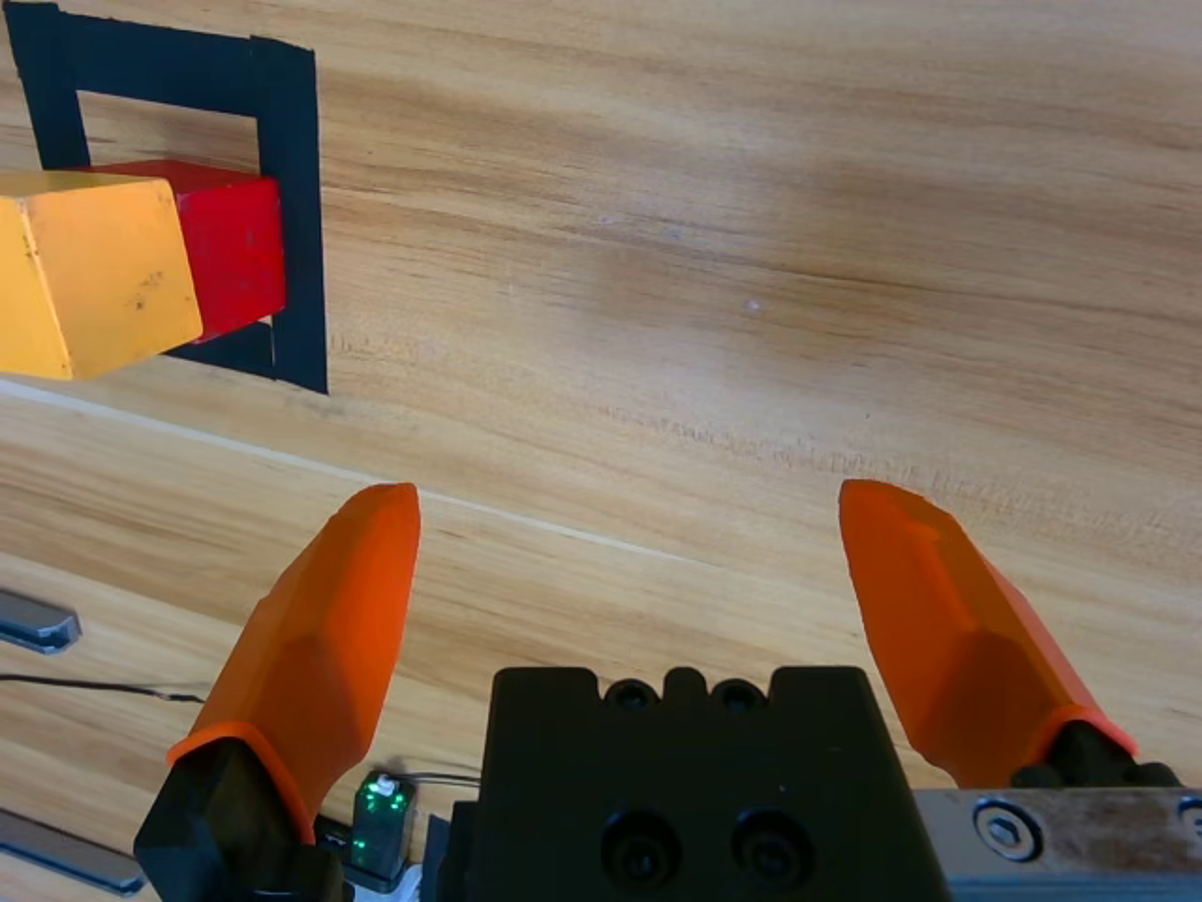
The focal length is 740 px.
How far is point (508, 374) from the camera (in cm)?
22.7
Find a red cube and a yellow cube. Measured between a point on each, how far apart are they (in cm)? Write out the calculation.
Red cube: at (228, 207), depth ≈ 19.8 cm
Yellow cube: at (98, 295), depth ≈ 16.6 cm
Difference in the image plane ≈ 3.4 cm
Depth difference = 19.8 - 16.6 = 3.2 cm
Straight-line distance = √(difference in the image plane² + depth difference²) = √(3.4² + 3.2²) = 4.7 cm
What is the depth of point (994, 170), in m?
0.170
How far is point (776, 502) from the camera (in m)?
0.223
